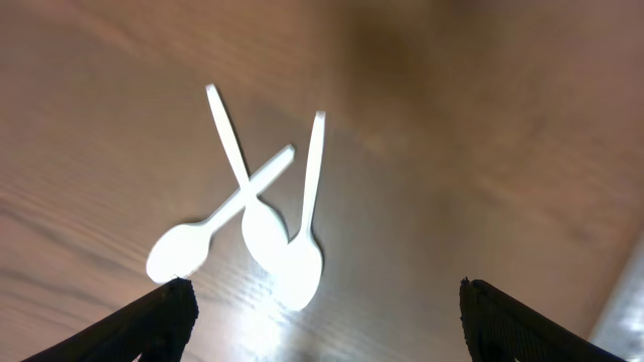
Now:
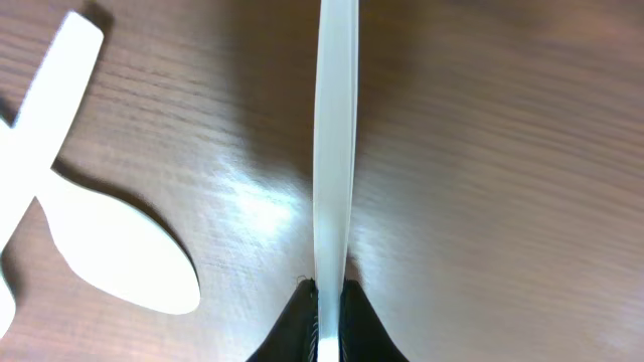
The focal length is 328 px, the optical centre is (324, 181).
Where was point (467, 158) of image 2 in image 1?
[411, 218]
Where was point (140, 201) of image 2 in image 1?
[280, 215]
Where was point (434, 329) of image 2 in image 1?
[395, 309]
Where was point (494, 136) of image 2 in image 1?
[421, 210]
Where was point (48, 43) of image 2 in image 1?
[274, 154]
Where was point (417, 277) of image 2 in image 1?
[389, 273]
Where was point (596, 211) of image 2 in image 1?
[465, 251]
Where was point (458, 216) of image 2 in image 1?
[407, 244]
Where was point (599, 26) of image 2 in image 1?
[453, 178]
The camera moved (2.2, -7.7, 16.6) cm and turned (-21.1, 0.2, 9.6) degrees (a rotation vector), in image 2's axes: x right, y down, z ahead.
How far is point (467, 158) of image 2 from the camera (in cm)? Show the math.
In image 1: (411, 218)
Lens distortion: small
Without the rotation = (411, 218) rotated by (21.1, -0.2, -9.6) degrees = (408, 80)
Shift in y = 80 − 158 = -78 px
Pixels from centre = 80 − 181 = -101 px
Depth = (focal length × move down − pixels from centre × move ahead) / shift = (328 × (-7.7) − (-101) × 16.6) / (-78) = (-2525.6 − (-1676.6)) / (-78) = -849 / (-78) = 10.9 cm
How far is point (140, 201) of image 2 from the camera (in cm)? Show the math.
In image 1: (280, 215)
Lens distortion: small
Without the rotation = (280, 215) rotated by (21.1, -0.2, -9.6) degrees = (274, 100)
Shift in x = 274 − 140 = 134 px
Pixels from centre = 274 − 324 = -50 px
Depth = (focal length × move right − pixels from centre × move ahead) / shift = (328 × 2.2 − (-50) × 16.6) / 134 = (721.6 − (-830)) / 134 = 1551.6 / 134 = 11.6 cm
